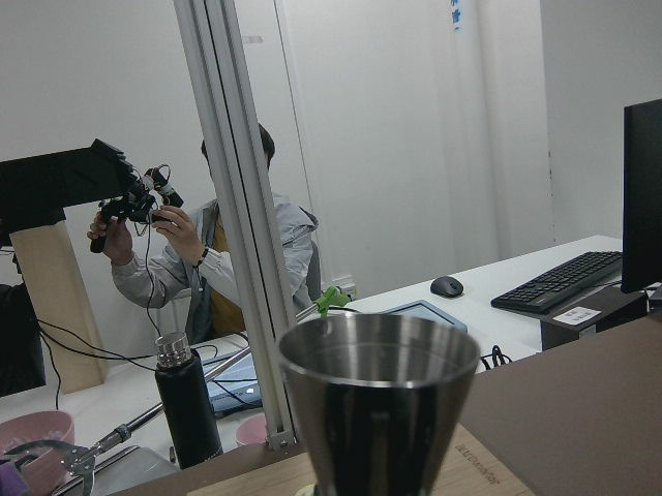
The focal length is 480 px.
Query: Is point (441, 216) more in the foreground than point (175, 358)? Reply YES or NO.
Result: NO
Query: If I'm looking through this camera, how far away is point (10, 183)? (Unit: cm)
Result: 100.9
Query: Which one's further back, point (504, 478) or point (168, 348)?
Result: point (168, 348)
